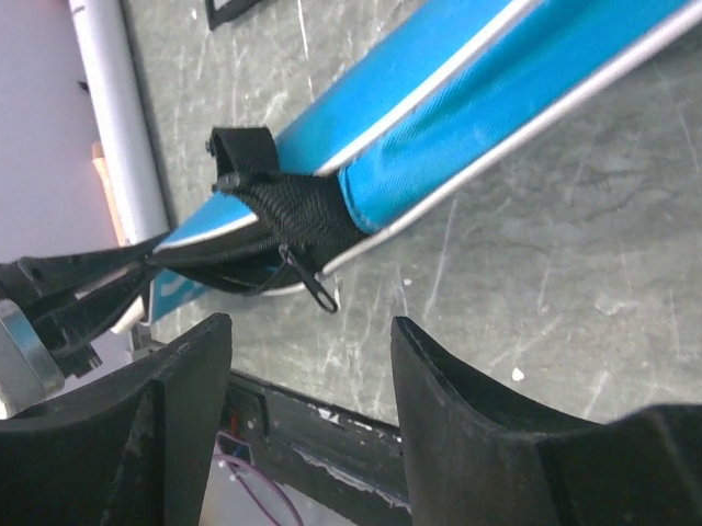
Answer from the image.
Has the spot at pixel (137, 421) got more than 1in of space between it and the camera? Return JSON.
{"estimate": true}
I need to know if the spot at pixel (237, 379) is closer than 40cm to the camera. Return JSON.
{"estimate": false}
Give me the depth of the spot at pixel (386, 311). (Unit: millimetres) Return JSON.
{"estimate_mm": 408}
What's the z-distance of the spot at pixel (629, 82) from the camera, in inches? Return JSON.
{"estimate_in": 10.0}
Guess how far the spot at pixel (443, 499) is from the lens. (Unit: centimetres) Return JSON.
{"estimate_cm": 7.5}
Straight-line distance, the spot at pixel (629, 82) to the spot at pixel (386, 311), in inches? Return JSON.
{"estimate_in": 9.3}
